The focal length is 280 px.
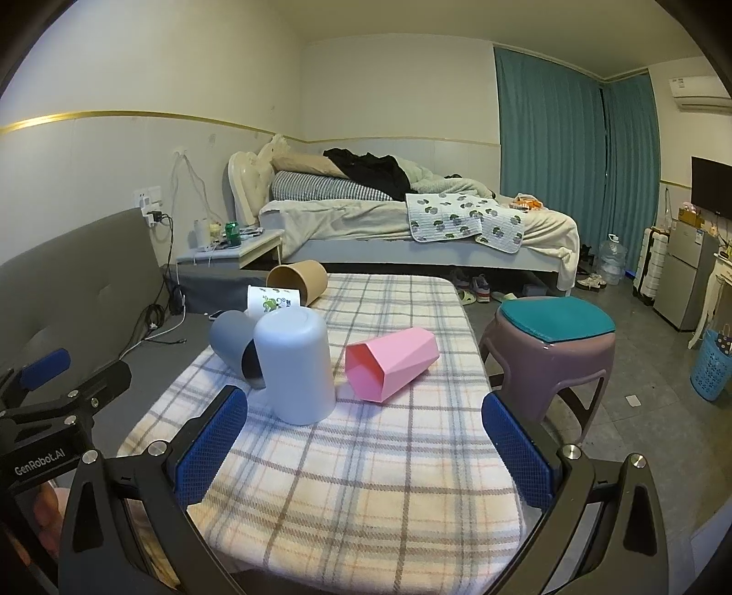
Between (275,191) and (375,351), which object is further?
(275,191)

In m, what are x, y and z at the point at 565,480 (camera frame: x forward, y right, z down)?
(0.048, 0.051, 0.044)

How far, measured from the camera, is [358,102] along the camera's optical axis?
245.9cm

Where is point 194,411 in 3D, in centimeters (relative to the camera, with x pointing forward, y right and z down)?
(26.1, -19.4, 11.7)

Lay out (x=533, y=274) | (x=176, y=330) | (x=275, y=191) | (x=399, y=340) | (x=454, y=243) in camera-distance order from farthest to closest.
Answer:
1. (x=533, y=274)
2. (x=275, y=191)
3. (x=454, y=243)
4. (x=176, y=330)
5. (x=399, y=340)

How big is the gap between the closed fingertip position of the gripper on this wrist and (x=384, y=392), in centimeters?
14.3

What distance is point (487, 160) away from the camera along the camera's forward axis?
8.309 ft

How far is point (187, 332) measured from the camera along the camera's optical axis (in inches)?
31.67

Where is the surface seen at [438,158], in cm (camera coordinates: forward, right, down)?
(261.6, 77.6, -158.2)

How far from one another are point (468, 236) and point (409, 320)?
1.161m

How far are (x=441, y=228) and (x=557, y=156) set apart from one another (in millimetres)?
2385

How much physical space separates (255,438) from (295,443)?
0.042 meters

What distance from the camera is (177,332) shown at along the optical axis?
79.9 cm

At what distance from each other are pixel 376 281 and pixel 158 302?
81.8 centimetres

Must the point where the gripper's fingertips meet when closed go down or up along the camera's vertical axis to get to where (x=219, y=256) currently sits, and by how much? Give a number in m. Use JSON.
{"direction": "up", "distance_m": 0.253}

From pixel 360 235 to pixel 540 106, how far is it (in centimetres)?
281.6

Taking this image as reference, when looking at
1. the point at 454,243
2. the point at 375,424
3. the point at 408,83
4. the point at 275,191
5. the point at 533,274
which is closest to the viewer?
the point at 375,424

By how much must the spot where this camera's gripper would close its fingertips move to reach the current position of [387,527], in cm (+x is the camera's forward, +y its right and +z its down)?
(3.1, 1.5, 12.3)

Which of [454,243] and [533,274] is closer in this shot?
[454,243]

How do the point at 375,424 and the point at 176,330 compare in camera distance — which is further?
the point at 176,330

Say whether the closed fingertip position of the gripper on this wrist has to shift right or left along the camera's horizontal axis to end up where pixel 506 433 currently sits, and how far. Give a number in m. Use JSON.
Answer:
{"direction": "right", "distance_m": 0.046}

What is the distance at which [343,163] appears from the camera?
1.678m

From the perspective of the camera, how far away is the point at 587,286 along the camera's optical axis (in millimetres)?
1814

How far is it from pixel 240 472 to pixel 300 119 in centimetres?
314.9

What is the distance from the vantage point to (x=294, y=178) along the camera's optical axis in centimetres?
168.9

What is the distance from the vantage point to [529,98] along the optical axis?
2.100 metres

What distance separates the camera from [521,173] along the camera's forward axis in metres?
2.521
